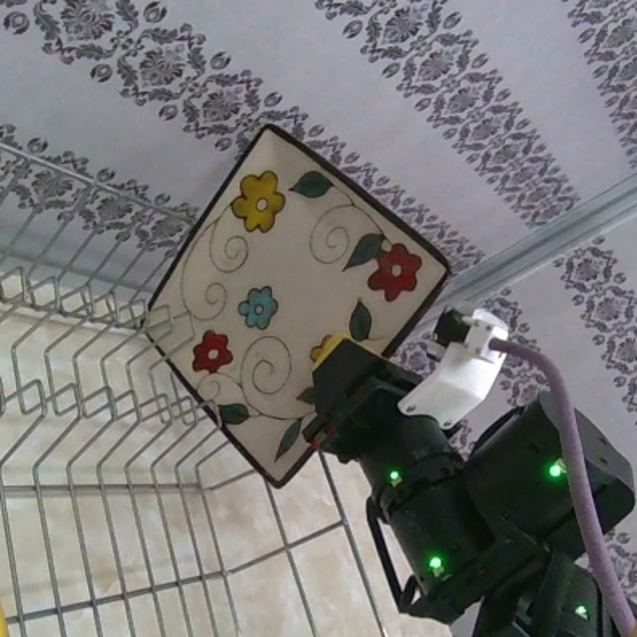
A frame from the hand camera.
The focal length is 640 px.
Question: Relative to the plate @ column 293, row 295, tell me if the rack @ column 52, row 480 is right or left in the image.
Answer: left

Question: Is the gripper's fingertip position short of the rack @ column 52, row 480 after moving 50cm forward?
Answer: no

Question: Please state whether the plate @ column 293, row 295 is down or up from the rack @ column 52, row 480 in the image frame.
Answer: up

